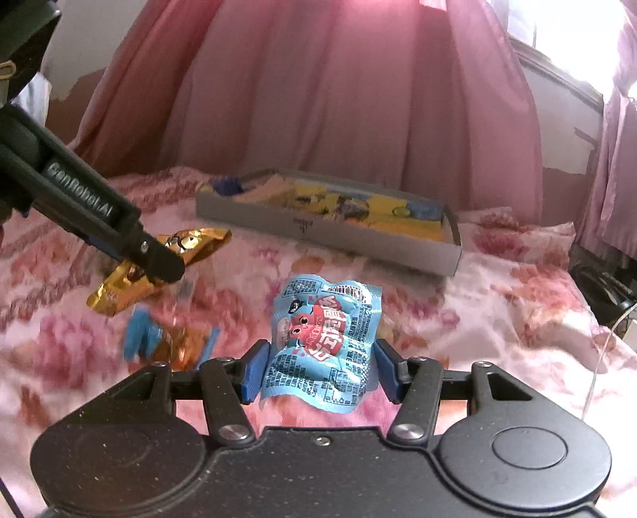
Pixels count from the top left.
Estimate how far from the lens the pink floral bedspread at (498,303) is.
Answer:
Approx. 296 mm
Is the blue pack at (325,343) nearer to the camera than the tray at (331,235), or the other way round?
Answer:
The blue pack
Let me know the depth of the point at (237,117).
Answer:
Approx. 622 mm
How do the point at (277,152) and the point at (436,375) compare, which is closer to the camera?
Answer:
The point at (436,375)
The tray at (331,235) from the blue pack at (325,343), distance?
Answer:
Approx. 220 mm
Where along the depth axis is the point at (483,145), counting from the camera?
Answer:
Approx. 439 mm
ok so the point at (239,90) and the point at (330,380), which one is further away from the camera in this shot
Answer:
The point at (239,90)
